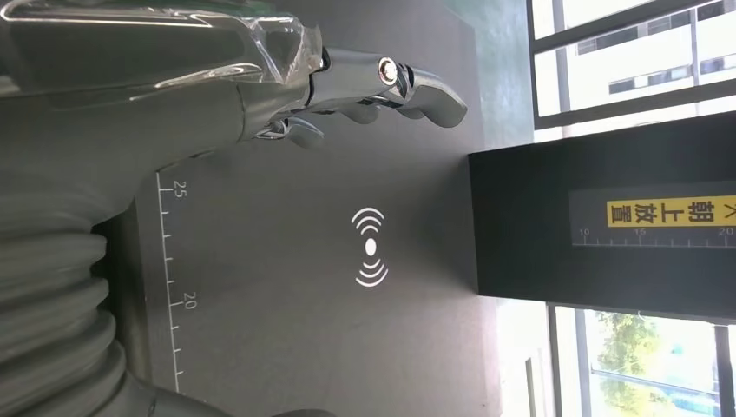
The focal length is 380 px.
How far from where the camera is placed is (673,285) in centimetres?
19.8

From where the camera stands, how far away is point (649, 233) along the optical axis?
204 mm

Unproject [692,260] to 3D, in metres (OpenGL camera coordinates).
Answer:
(0.167, -0.025, -0.192)

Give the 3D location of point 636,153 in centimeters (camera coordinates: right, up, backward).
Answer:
(14.8, 3.3, -20.6)

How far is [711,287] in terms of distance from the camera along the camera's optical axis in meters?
0.19

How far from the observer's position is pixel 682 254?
194 millimetres

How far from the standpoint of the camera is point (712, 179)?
0.18m

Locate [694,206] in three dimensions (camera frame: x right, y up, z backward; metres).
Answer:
(0.167, 0.003, -0.190)

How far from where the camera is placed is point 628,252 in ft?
0.69

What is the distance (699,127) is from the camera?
18.7 cm

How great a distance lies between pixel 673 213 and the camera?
196 mm

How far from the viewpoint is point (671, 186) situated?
19.6 centimetres
